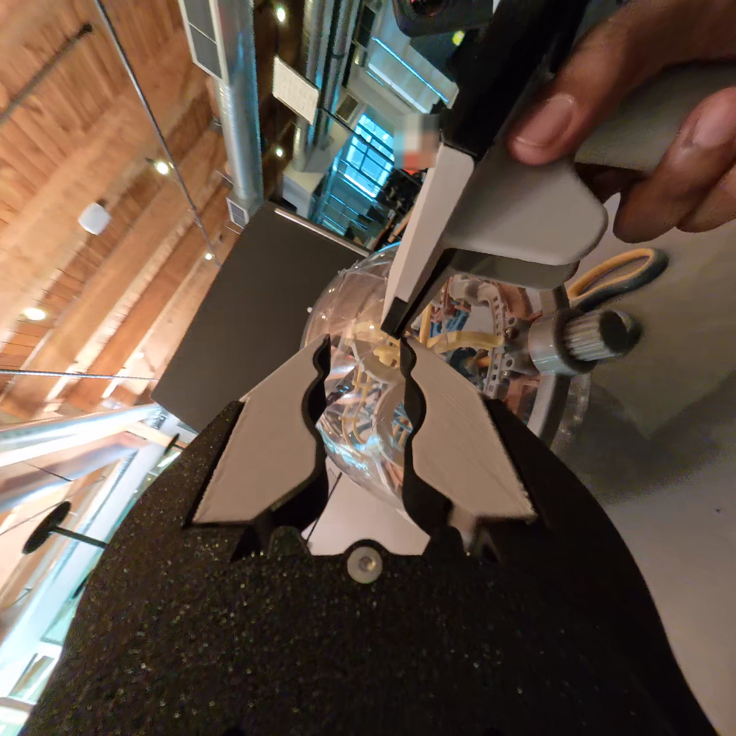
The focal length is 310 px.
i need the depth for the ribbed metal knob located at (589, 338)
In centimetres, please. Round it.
12
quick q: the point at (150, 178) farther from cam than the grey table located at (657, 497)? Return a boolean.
True
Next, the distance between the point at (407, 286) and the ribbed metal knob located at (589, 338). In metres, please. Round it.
0.07
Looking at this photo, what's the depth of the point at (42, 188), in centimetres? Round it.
265
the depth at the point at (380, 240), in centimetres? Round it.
385
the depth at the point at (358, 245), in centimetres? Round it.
58
